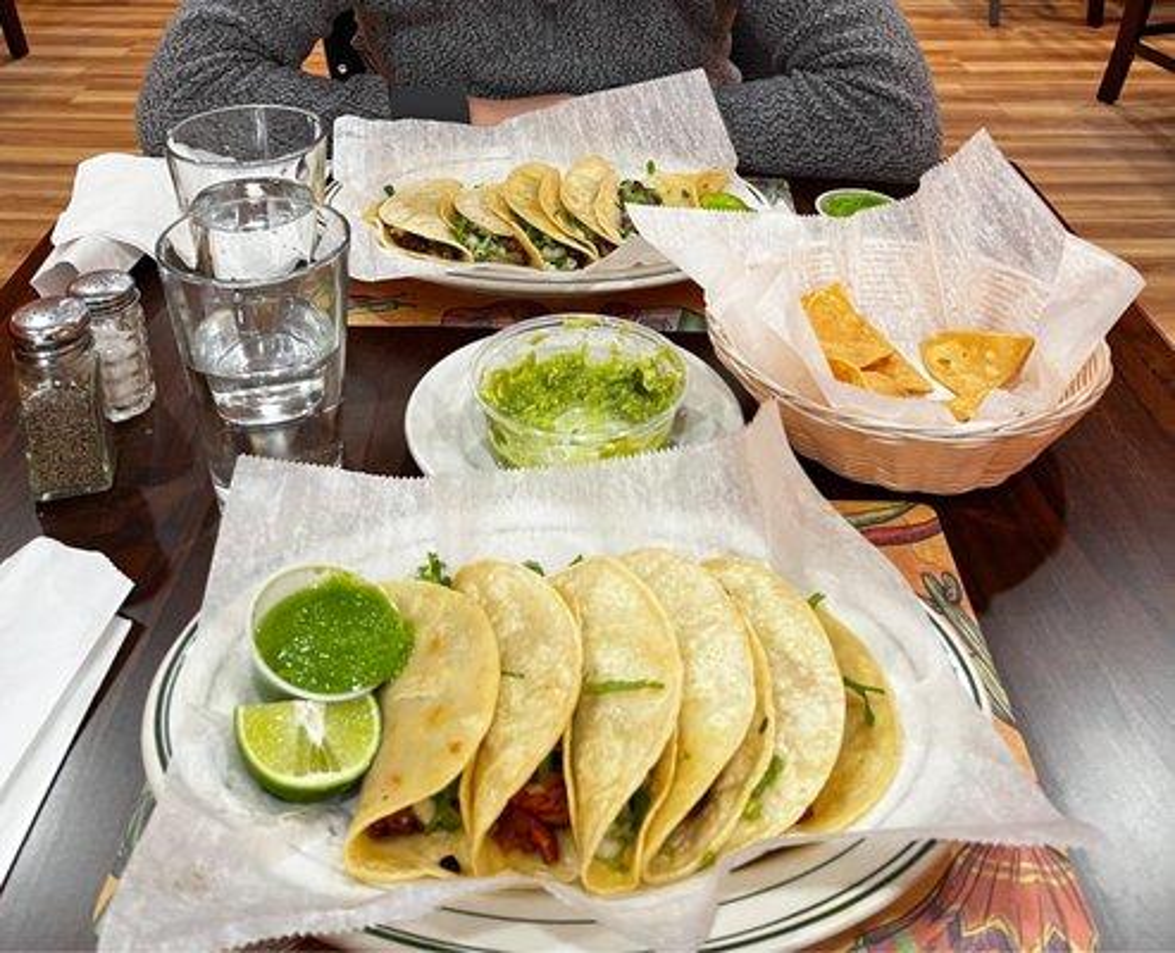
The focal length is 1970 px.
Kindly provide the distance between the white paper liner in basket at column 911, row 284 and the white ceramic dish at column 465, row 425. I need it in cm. 26.2 centimeters
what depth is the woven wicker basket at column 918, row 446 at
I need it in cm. 92.4 centimeters
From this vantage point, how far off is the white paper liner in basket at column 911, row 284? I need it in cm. 107.1 centimeters
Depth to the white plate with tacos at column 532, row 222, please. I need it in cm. 113.7 centimeters
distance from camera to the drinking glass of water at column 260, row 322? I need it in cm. 93.7 centimeters
